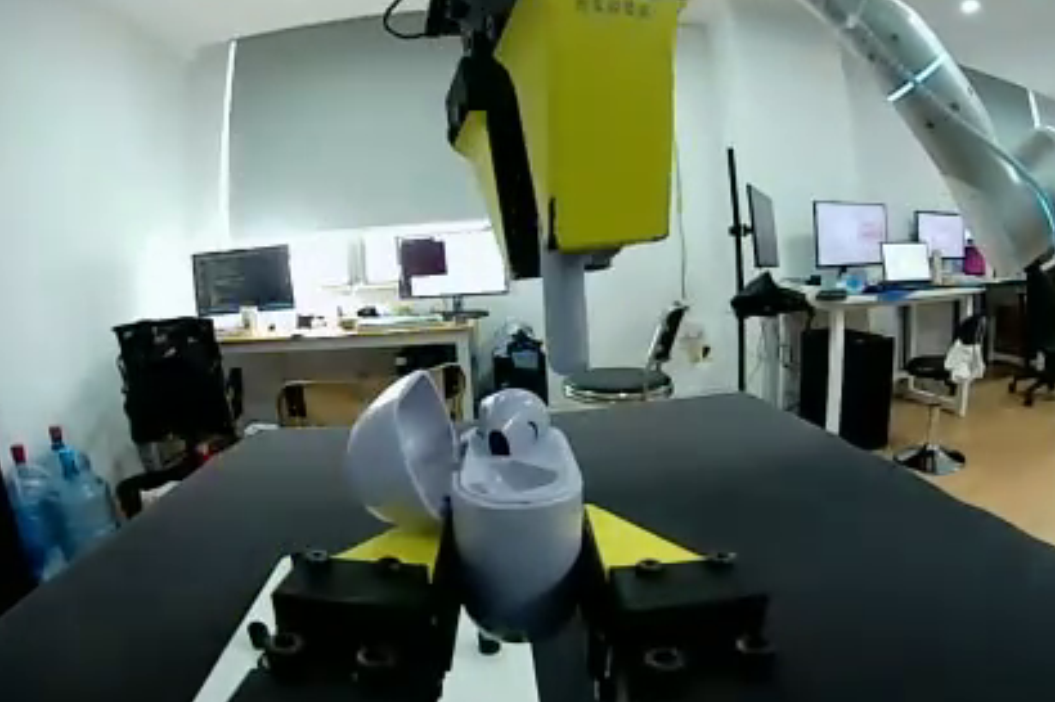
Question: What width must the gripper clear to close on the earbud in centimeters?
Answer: about 1.4cm

